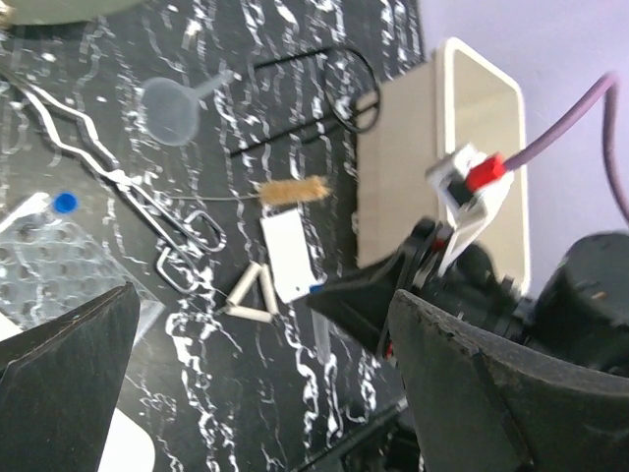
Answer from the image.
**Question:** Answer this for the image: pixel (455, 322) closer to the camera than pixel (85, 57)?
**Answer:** yep

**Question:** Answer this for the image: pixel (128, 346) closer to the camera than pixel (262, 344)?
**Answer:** yep

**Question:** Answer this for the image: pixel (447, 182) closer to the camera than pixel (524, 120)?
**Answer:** yep

